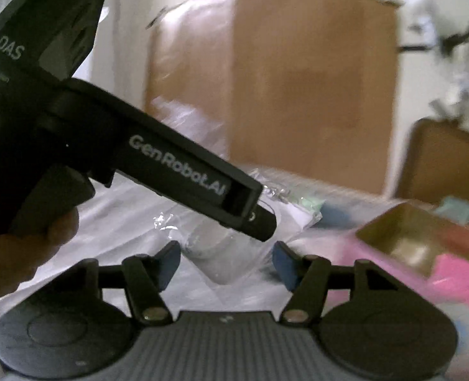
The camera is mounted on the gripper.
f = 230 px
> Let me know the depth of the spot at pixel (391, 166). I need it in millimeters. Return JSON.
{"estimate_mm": 444}
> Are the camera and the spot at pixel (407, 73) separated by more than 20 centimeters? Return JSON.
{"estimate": true}
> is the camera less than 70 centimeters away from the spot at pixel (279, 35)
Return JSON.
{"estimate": true}
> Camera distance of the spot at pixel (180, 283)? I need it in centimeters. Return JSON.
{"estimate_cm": 22.4}
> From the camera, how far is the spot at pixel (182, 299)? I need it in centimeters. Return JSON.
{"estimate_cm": 20.3}
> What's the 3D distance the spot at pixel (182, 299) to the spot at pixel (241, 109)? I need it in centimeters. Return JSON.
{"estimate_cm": 48.5}
